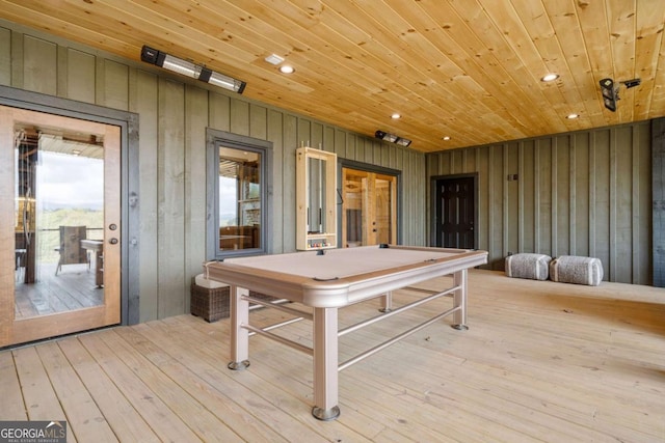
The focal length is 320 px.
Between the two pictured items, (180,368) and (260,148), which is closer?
(180,368)

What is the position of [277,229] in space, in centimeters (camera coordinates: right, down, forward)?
(-82, 12, 480)

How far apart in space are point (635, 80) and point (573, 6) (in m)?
2.16

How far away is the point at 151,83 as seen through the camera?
3.56 meters

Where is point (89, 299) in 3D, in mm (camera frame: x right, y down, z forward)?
(-2440, 784, 3227)

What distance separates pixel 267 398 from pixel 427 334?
1.76 m

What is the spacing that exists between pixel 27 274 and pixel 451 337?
396cm

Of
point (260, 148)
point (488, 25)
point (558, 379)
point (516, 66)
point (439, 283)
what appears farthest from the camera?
point (439, 283)

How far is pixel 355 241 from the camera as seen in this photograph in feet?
24.3

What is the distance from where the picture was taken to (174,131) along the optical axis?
3.74m

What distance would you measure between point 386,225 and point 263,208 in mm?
3579

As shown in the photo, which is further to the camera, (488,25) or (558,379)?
(488,25)

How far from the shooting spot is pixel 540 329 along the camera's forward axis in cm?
331

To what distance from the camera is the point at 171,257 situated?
373 cm

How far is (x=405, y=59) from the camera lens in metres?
3.34

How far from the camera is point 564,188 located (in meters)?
6.30

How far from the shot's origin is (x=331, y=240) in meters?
5.29

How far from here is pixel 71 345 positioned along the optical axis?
2846mm

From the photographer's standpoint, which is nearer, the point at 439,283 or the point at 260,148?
the point at 260,148

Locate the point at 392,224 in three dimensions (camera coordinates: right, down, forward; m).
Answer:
(1.34, 0.07, 7.21)

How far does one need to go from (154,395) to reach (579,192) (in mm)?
7332

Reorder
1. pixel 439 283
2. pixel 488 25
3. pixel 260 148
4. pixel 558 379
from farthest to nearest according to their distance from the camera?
pixel 439 283, pixel 260 148, pixel 488 25, pixel 558 379

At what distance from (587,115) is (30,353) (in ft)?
25.2
